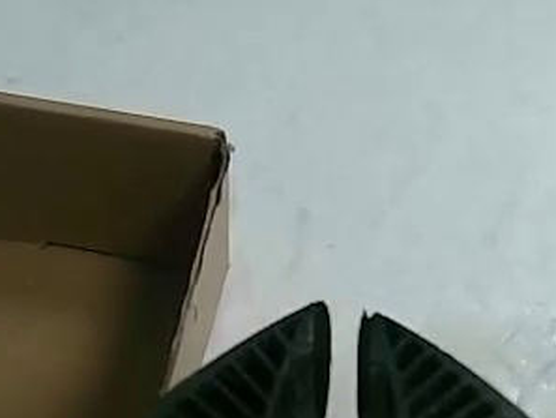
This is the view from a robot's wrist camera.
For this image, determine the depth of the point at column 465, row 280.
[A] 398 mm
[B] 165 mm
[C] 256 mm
C

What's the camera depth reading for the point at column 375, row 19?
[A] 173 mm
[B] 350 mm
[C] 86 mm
B

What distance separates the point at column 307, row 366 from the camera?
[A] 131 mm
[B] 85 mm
A

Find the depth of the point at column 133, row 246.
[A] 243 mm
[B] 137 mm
A

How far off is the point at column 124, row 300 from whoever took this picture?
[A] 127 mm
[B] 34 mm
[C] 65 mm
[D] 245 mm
D

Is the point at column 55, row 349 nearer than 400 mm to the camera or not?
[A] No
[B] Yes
B

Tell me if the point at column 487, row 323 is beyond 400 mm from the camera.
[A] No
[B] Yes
A

